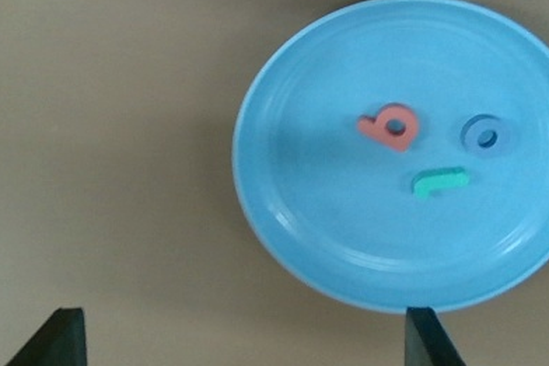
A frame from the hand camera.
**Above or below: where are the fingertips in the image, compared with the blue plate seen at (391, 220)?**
In the image, the fingertips are below the blue plate seen at (391, 220).

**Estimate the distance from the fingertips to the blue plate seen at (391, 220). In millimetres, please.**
About 187 mm from the blue plate seen at (391, 220).

